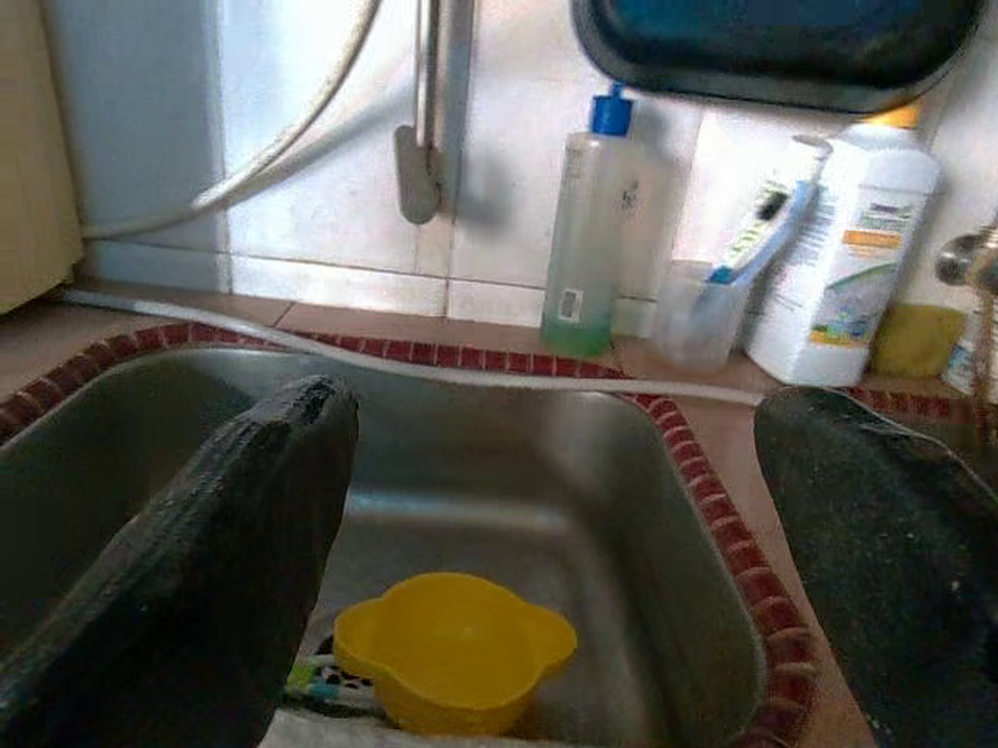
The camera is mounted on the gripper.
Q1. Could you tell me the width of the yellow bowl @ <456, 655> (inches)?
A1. 4.3

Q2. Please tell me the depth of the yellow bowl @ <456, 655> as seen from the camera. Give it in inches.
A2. 14.8

